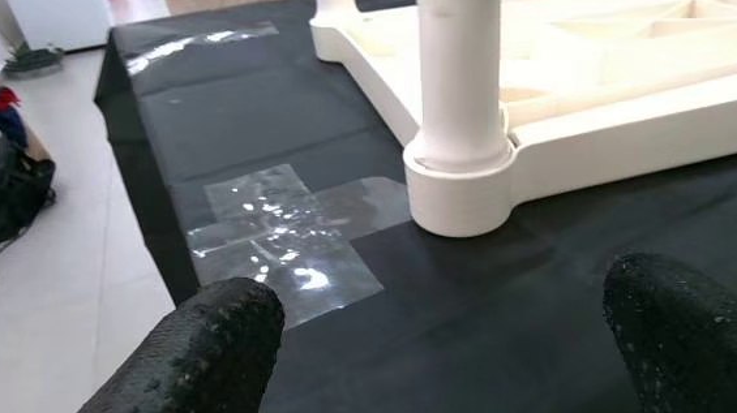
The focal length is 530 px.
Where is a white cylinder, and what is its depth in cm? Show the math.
Location: (461, 140)
Endpoints: (420, 54), (498, 54)
Size in pixels = 498 - 420 = 78 px
Physical size ≈ 3.4 cm
Depth = focal length · physical size / size in pixels = 530 · 3.4 / 78 = 23.1 cm
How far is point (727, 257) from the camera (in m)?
0.233
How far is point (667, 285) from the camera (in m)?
0.082
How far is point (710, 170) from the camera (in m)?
0.297
